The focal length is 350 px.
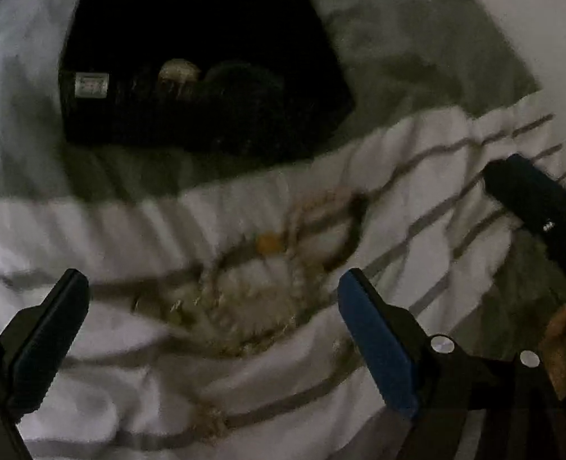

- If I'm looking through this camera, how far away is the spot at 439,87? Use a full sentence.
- In this image, the depth of the spot at 439,87 is roughly 35 centimetres.
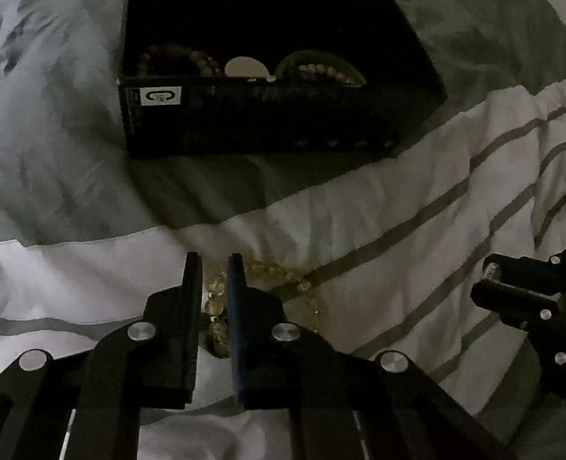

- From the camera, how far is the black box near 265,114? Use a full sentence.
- The black box near 265,114 has a depth from the camera of 15 centimetres.
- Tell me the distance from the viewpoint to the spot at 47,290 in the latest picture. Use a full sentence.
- From the lens, the spot at 47,290 in the latest picture is about 12 centimetres away.
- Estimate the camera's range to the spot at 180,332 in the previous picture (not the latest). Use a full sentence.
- The z-distance from the camera to the spot at 180,332 in the previous picture (not the latest) is 17 centimetres.
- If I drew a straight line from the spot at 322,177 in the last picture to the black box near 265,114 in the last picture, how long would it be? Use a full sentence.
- distance from the spot at 322,177 in the last picture to the black box near 265,114 in the last picture is roughly 6 centimetres
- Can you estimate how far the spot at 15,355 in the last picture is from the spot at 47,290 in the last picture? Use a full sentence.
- Measured in 3D, the distance from the spot at 47,290 in the last picture to the spot at 15,355 in the last picture is 3 centimetres.
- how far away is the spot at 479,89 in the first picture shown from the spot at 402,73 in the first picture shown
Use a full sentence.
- Measured in 3D, the distance from the spot at 402,73 in the first picture shown to the spot at 479,89 in the first picture shown is 19 centimetres.
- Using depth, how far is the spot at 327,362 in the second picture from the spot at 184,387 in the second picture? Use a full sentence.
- The spot at 327,362 in the second picture and the spot at 184,387 in the second picture sit about 3 centimetres from each other.
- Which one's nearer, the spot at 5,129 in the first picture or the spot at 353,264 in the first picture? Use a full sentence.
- From the camera's viewpoint, the closer of the spot at 5,129 in the first picture and the spot at 353,264 in the first picture is the spot at 5,129 in the first picture.
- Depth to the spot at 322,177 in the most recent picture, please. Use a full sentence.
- Relative to the camera, the spot at 322,177 in the most recent picture sits at a depth of 20 centimetres.
